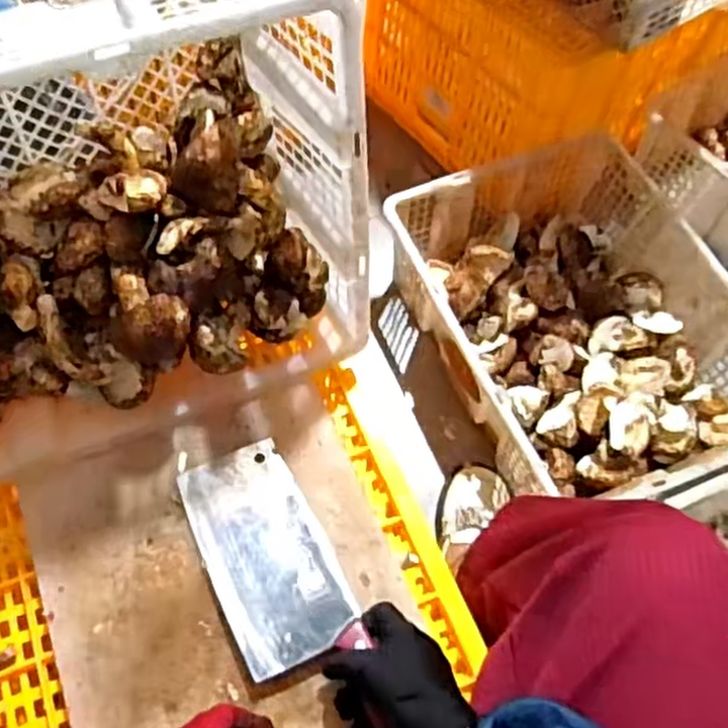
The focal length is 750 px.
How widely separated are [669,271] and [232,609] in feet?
2.44

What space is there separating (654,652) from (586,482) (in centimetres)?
49.9

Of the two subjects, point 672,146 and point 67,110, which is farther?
point 672,146

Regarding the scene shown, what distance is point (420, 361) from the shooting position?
1.07 meters

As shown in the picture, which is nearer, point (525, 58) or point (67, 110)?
point (67, 110)

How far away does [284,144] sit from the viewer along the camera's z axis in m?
0.66

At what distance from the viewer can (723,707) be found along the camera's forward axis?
1.588 feet

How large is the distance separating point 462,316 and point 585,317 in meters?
0.17

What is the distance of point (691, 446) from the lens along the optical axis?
0.97 meters

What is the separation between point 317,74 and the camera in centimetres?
53.7

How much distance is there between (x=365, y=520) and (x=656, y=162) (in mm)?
753

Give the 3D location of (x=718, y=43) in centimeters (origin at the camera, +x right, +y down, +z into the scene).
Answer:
(50.6, -47.2, 116.7)

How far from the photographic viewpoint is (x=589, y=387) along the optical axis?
987 millimetres

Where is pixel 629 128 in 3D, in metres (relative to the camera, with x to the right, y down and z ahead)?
(0.384, -0.355, 1.179)

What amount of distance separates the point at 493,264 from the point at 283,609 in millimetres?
592

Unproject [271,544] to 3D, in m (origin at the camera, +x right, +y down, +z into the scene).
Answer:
(-0.084, 0.151, 0.629)

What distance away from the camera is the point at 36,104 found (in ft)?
1.86

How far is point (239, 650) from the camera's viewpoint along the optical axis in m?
0.58

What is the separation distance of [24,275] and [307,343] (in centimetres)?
27.1

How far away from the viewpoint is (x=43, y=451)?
0.65m
